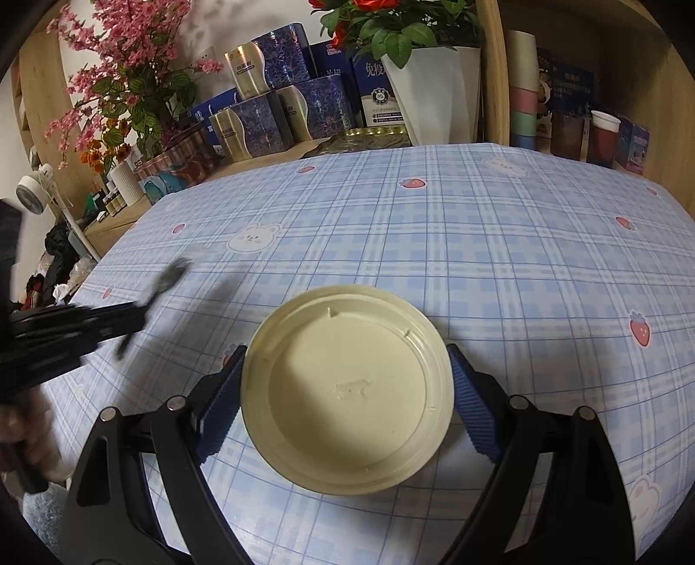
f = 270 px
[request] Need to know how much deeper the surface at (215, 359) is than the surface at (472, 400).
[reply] 90 mm
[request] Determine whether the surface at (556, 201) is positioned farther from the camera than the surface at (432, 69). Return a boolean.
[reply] false
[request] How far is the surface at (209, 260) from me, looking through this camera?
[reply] 268 mm
